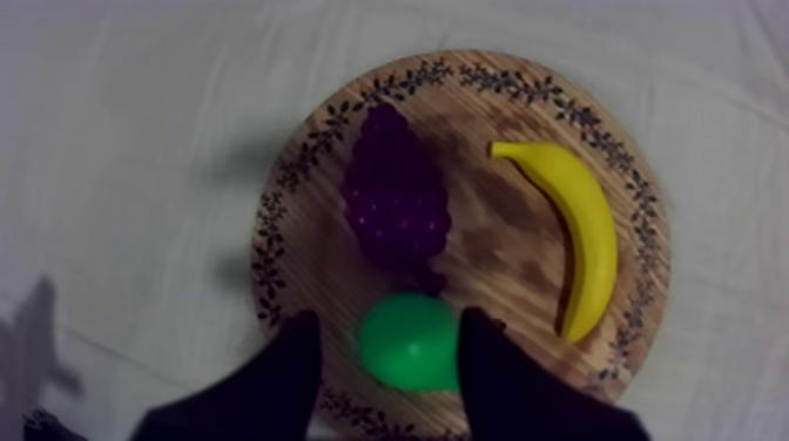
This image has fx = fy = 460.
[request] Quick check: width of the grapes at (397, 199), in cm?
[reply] I'd estimate 6.1cm.
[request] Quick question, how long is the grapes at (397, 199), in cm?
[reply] Best guess, 11.6cm.
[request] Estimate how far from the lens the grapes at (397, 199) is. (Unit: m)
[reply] It's 0.268m away.
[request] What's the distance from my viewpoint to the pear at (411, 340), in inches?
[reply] Close to 10.1in.
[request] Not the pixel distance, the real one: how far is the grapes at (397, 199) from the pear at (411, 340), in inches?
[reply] That's roughly 3.2in.
